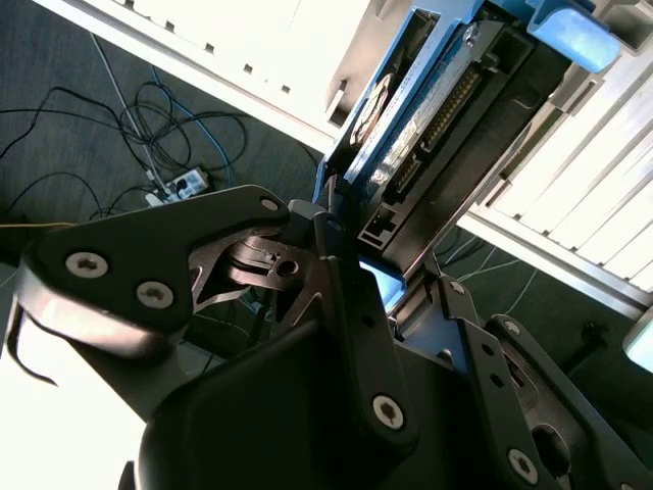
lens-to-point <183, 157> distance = 1.279 m
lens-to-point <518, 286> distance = 1.452 m
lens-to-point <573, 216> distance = 0.424 m
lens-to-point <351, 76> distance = 0.366 m
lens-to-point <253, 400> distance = 0.064 m
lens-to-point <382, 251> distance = 0.140 m
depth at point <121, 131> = 1.245 m
